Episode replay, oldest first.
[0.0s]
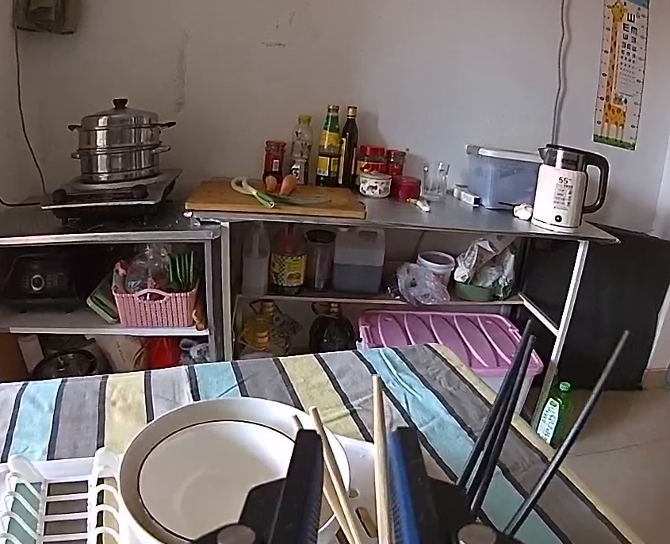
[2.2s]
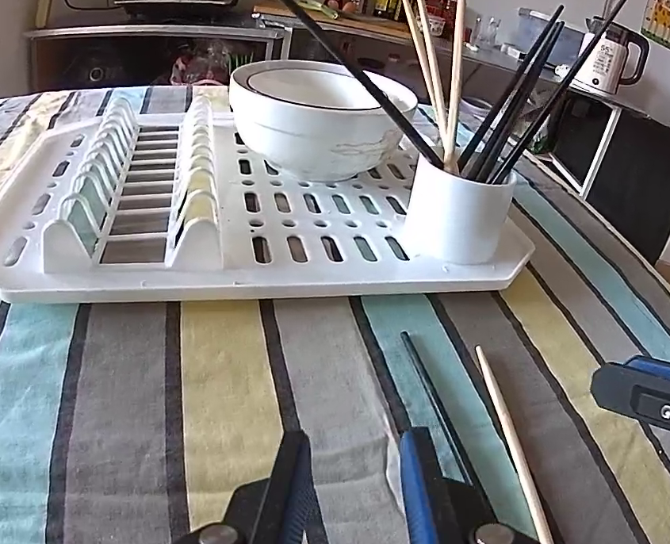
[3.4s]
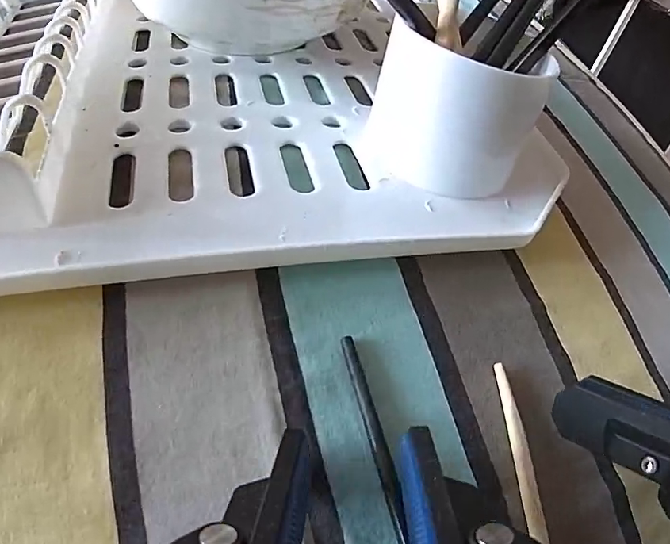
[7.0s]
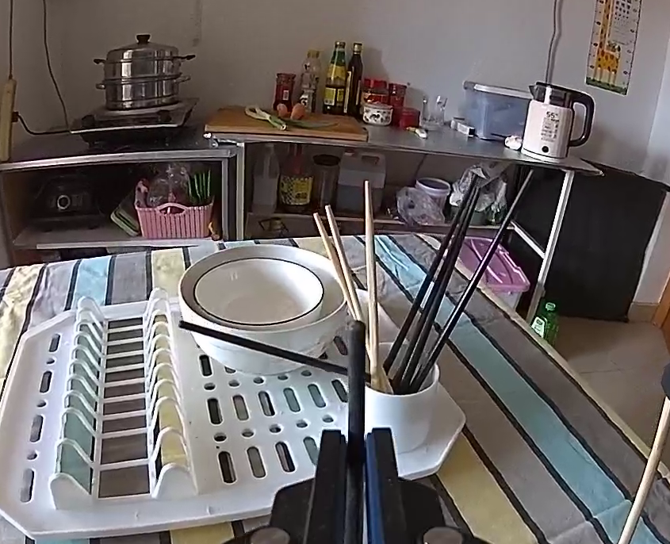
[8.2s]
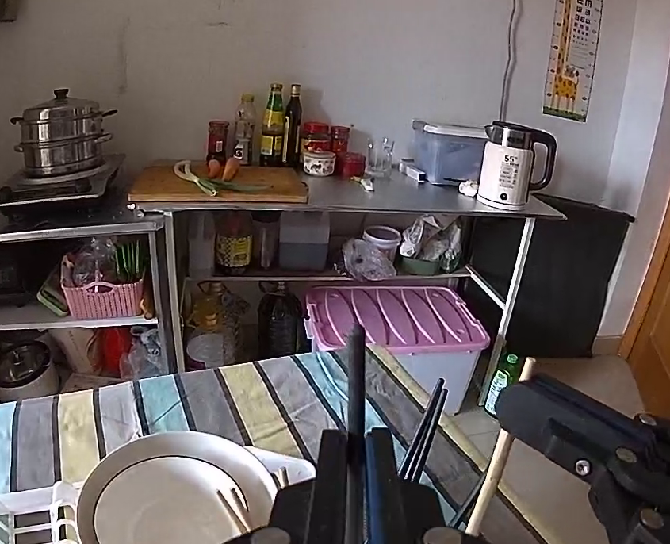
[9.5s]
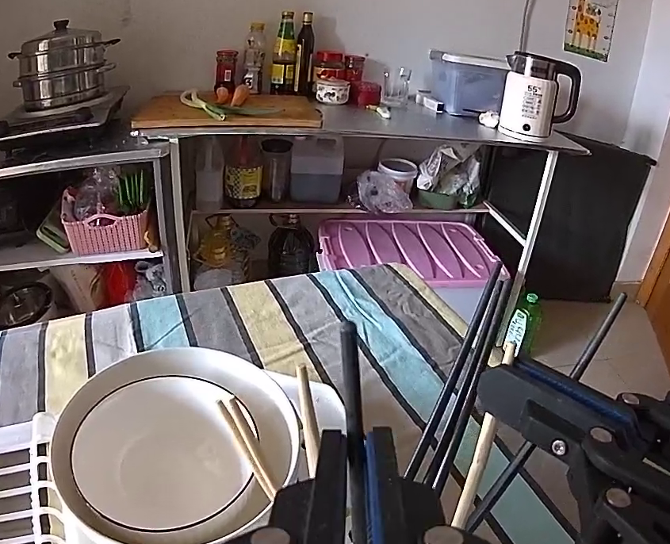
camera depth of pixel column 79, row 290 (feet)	4.5
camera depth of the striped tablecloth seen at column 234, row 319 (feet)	1.6
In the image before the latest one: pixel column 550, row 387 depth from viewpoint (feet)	0.5
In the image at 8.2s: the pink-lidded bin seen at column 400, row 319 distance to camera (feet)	4.9
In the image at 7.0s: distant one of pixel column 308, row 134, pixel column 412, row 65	pixel column 412, row 65
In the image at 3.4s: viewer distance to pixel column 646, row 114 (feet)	5.1
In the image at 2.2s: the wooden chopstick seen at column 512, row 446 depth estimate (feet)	0.7
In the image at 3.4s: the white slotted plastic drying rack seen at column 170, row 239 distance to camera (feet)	0.5
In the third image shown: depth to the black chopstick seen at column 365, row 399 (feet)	0.5
